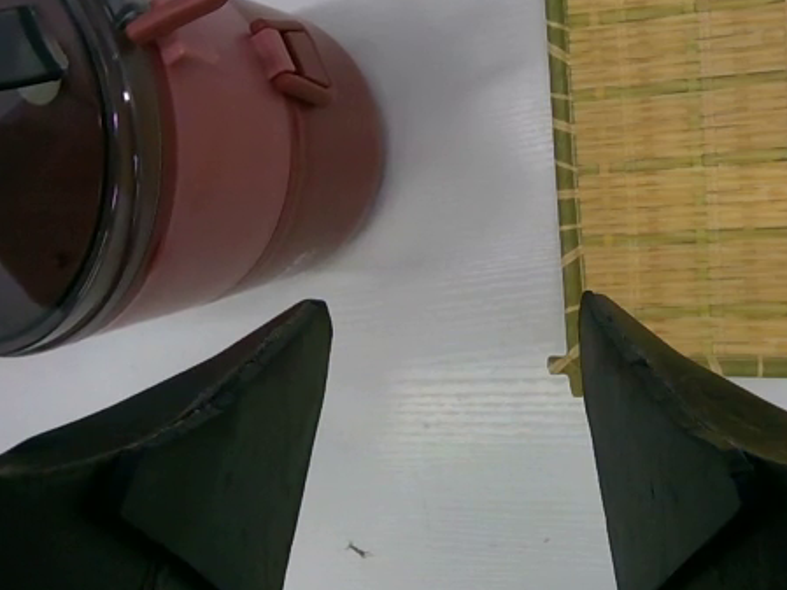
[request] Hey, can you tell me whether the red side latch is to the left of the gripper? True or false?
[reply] True
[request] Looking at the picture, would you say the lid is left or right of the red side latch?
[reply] Left
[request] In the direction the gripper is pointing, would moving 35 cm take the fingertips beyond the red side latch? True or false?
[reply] True
